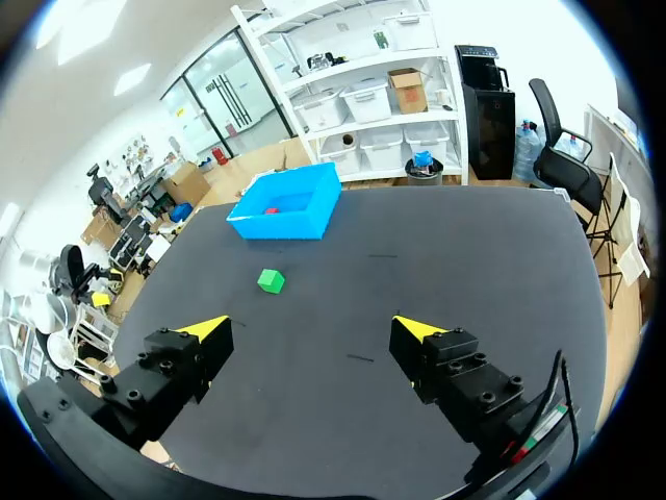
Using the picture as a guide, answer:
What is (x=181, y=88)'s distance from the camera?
292.8 centimetres

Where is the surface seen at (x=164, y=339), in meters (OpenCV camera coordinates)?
(-0.058, 0.036, 0.061)

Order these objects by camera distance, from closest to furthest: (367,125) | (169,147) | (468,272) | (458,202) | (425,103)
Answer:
(468,272) → (458,202) → (425,103) → (367,125) → (169,147)

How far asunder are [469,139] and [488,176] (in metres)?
0.322

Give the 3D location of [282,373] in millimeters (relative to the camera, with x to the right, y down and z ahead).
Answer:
(-53, 181, 265)

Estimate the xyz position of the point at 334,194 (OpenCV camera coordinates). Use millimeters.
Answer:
(30, -104, 461)

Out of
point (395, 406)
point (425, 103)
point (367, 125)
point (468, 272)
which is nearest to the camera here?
point (395, 406)

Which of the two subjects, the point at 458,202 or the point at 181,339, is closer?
the point at 181,339

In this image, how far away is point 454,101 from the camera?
41.54 inches

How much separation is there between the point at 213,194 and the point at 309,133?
2.182m

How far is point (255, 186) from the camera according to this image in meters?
0.546

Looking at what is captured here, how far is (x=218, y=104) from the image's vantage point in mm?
3219

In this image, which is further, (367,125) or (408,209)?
(367,125)

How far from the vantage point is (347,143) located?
4.517 ft

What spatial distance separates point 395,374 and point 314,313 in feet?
0.488

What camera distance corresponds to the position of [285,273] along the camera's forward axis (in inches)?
15.43

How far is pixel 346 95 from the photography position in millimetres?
1104

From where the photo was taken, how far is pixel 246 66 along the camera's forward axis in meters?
2.582

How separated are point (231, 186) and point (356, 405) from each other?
10.197 feet

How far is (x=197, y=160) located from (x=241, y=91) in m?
2.005

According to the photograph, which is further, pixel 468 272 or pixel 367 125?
pixel 367 125

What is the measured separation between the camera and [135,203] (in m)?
2.653

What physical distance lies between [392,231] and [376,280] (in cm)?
9.9
